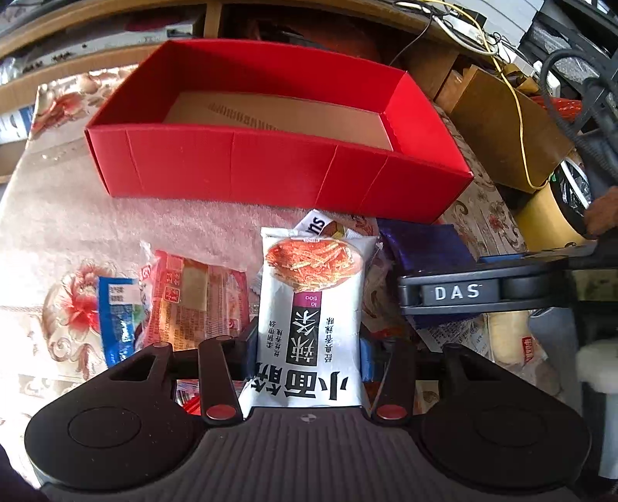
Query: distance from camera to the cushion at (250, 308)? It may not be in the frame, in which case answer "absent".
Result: absent
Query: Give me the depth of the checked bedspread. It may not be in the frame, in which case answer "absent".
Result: absent
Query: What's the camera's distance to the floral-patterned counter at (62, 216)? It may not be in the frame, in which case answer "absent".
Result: 16.6cm
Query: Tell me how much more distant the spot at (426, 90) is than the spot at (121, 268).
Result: 31.4cm
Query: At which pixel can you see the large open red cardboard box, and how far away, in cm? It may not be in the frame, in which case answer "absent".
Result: (270, 170), 18.1cm
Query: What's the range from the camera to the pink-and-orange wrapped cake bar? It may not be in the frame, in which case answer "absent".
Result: 14.2cm
